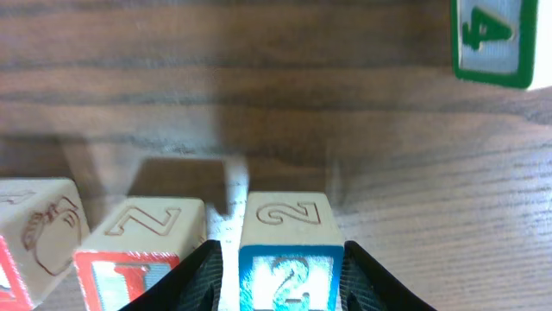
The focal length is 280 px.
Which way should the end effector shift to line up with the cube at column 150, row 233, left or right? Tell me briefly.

To reach the cube at column 150, row 233, the hand has to go left.

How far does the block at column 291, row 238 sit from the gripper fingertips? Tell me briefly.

The separation between the fingertips and the block at column 291, row 238 measures 2.2 cm.

